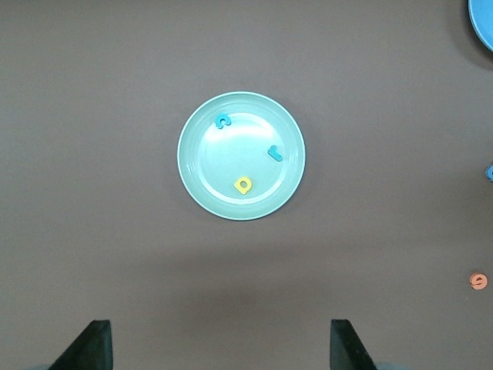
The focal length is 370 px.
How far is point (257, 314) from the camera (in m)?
0.611
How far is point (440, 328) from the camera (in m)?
0.615
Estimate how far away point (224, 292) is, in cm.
60.9
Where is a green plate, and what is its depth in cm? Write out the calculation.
Pixel: (200, 184)
Edge pixels: (177, 156), (305, 156)
Apparent size = 305 - 177 = 128 px
Real size ~ 19.8 cm
Depth = focal length * real size / apparent size = 370 * 19.8 / 128 = 57.2 cm
